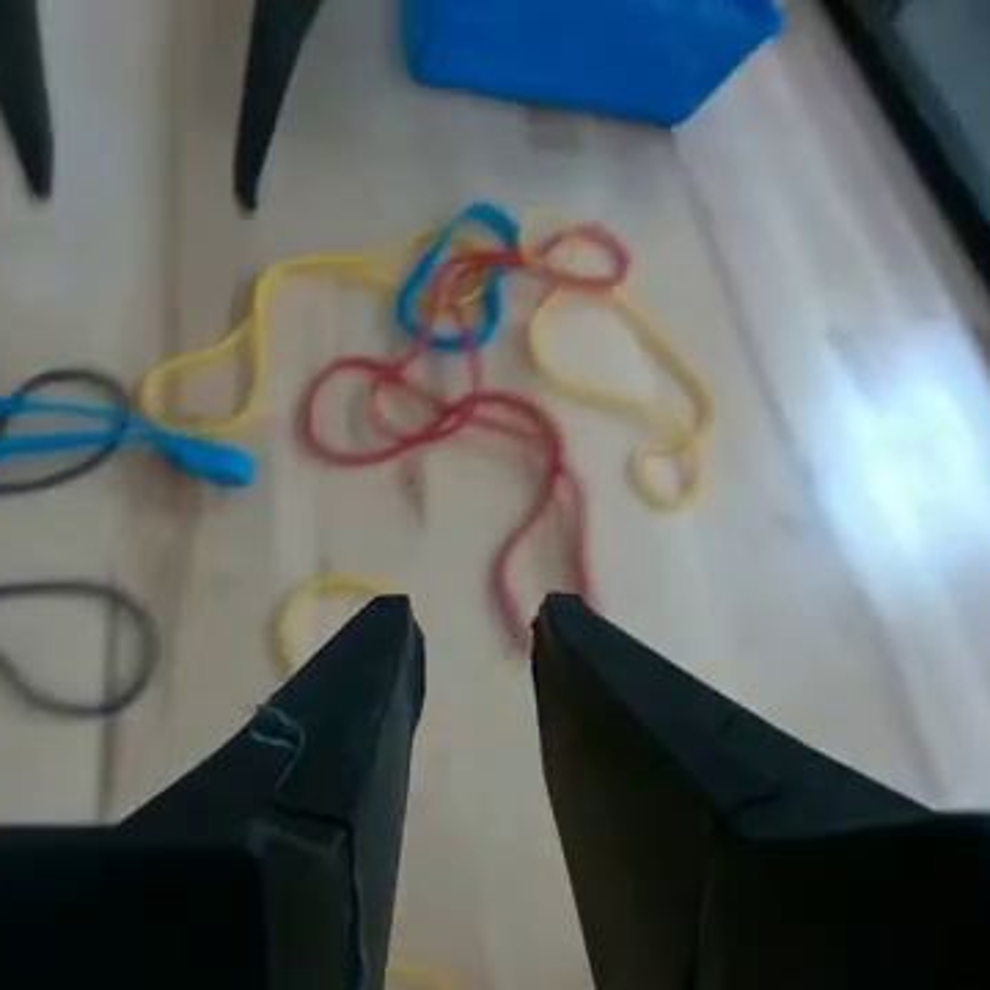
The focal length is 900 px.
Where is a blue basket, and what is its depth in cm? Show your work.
Location: (631, 59)
Edges: (408, 63), (741, 63)
Span in the image = 741 − 408 = 333 px
Physical span ≈ 13.6 cm
Distance from the camera = focal length × physical span ÷ span in the image = 900 × 13.6 ÷ 333 = 36.8 cm
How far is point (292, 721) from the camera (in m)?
0.072
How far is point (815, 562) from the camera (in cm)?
28.8
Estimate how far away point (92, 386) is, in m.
0.255
